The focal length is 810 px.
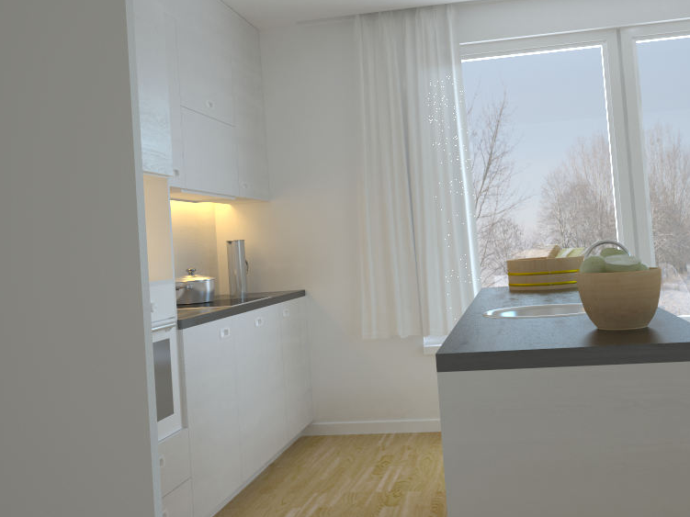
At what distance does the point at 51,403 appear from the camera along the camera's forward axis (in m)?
0.98

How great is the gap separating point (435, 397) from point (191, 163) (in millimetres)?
2209

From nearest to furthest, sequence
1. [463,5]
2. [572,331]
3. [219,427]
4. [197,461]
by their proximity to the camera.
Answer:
[572,331] → [197,461] → [219,427] → [463,5]

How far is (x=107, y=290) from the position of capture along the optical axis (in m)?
0.96

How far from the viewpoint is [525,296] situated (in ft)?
10.9

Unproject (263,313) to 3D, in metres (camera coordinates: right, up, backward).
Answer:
(-0.45, -0.30, -4.49)

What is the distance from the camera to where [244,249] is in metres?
5.30

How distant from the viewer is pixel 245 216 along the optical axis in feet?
17.9

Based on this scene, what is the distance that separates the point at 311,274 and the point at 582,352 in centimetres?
372

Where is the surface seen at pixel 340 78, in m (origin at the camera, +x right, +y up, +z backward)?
(-0.03, 1.19, -5.30)

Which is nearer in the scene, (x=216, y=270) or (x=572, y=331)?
(x=572, y=331)

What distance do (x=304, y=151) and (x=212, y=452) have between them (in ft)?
7.62

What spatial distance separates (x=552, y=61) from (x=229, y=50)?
6.70 feet

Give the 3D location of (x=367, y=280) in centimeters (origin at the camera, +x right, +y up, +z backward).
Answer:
(15, -14, -521)

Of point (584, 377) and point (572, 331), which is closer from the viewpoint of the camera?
point (584, 377)

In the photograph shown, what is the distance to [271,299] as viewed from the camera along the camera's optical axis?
465 cm

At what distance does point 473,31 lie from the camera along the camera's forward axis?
201 inches

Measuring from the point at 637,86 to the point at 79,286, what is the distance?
4.68 m

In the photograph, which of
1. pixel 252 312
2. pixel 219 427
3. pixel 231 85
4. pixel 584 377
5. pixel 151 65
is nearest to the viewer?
pixel 584 377

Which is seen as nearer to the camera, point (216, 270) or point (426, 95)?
point (426, 95)

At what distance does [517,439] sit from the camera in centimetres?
175

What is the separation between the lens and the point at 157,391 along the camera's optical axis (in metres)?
3.21

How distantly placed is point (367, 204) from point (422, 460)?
64.3 inches
